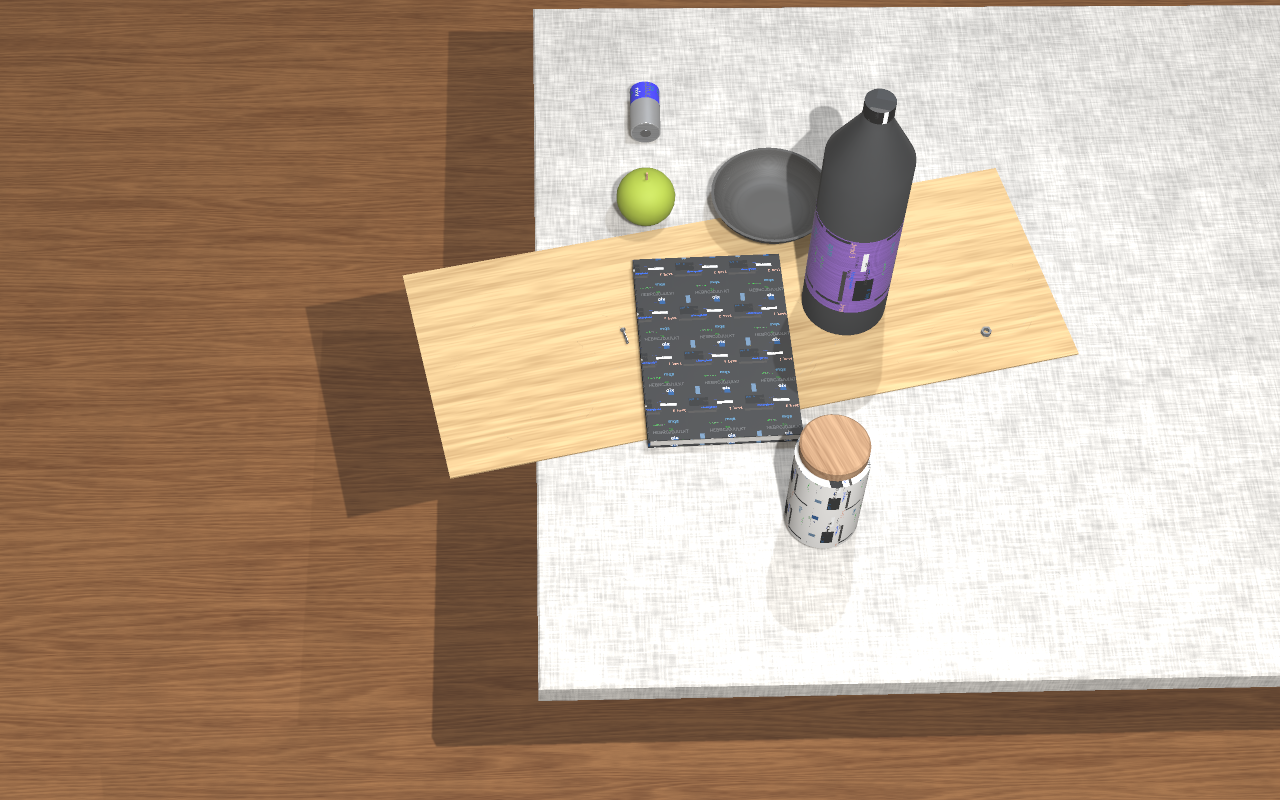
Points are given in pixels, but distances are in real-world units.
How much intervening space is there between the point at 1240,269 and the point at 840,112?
46.7cm

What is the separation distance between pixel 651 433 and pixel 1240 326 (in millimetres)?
637

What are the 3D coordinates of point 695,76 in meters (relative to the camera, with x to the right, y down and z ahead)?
(0.063, -0.366, 2.308)

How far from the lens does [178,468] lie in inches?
116.04

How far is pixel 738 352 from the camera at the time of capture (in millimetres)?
2080

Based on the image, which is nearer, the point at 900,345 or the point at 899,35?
the point at 900,345

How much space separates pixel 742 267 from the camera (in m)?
2.14

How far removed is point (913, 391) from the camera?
6.817ft

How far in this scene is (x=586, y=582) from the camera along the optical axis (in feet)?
6.38

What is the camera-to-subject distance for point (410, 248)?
3181mm

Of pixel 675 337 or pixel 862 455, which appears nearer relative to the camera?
pixel 862 455

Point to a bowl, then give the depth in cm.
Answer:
(767,195), 220.7 cm

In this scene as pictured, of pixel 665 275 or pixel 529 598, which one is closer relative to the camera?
pixel 665 275

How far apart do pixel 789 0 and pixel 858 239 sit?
1611mm

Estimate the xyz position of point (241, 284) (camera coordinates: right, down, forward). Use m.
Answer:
(-0.612, -0.177, 3.133)

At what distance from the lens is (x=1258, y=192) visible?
223.7 cm

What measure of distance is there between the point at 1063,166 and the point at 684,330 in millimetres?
486

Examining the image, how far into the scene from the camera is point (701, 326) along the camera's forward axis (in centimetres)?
209.7

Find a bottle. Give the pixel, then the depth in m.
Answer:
(858, 219), 1.954 m
